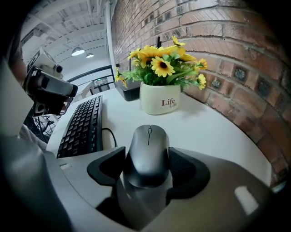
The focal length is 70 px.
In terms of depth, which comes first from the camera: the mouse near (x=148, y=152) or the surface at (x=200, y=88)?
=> The mouse near (x=148, y=152).
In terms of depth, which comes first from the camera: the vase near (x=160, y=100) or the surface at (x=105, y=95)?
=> The vase near (x=160, y=100).
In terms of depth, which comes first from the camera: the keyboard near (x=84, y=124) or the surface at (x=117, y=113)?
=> The keyboard near (x=84, y=124).
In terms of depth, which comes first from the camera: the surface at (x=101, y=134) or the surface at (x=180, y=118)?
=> The surface at (x=101, y=134).
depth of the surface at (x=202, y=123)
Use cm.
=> I'd say 14.9 centimetres.
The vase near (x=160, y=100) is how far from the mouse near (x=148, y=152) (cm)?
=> About 11.7 centimetres, straight-line.
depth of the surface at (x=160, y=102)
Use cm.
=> Somewhere near 16.3 centimetres.
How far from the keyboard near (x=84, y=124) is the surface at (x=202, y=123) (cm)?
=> Straight line: 30.1 centimetres.
